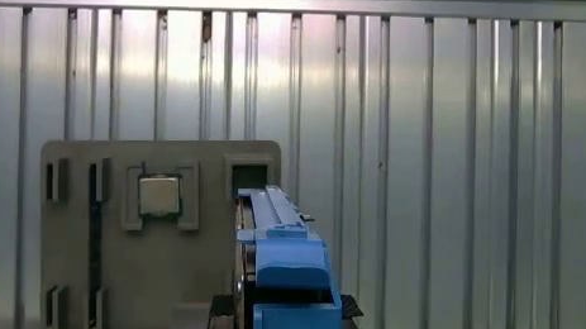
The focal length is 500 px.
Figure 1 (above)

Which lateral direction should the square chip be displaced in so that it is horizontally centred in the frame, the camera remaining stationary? right
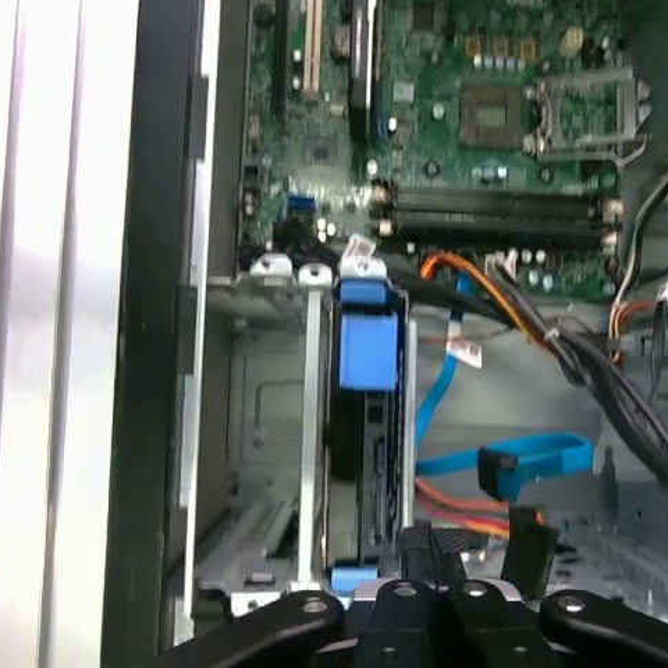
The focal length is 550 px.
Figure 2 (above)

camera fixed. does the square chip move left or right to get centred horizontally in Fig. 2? left
